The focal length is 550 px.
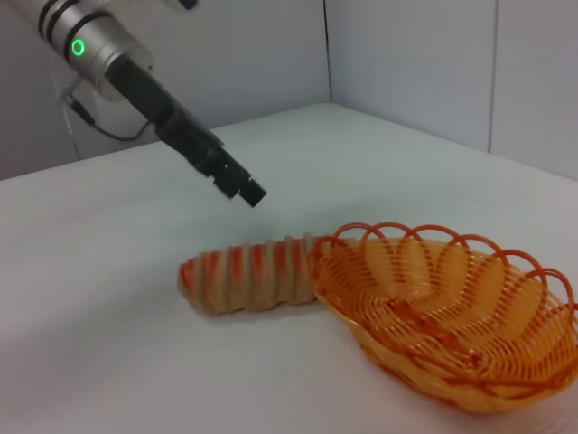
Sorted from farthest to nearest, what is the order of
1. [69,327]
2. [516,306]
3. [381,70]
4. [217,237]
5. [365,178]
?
1. [381,70]
2. [365,178]
3. [217,237]
4. [69,327]
5. [516,306]

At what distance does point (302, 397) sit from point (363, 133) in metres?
0.57

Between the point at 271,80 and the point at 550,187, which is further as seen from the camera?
the point at 271,80

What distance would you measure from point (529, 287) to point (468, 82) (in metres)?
0.41

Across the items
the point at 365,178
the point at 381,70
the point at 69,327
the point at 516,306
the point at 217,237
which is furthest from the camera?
the point at 381,70

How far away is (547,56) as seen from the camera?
574 millimetres

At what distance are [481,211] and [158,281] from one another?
326 mm

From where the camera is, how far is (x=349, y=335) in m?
0.40

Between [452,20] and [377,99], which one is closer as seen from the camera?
[452,20]

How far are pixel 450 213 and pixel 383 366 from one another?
0.820 feet

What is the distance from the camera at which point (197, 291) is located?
0.42m

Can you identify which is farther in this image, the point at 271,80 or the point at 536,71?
the point at 271,80

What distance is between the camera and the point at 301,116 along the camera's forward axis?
1.00 meters

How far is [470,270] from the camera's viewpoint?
15.59 inches

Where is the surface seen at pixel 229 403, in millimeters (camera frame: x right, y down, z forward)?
(-42, 119, 352)

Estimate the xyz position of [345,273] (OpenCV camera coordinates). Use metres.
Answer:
(0.038, 0.041, 0.411)

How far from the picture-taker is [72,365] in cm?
41.0

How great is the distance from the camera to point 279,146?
84.7 centimetres

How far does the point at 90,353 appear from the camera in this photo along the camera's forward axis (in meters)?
0.42

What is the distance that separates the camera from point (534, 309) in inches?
13.77

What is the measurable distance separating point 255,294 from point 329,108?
0.66m

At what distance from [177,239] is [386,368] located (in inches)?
12.13

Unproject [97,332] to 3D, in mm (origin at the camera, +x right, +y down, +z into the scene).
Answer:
(-160, 92, 445)
